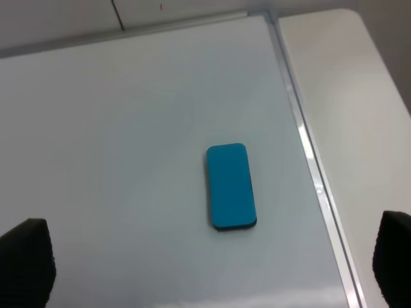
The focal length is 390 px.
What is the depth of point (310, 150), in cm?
51.4
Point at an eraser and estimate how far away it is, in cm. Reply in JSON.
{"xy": [230, 186], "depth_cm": 47.1}
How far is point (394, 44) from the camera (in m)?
0.777
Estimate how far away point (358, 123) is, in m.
0.535
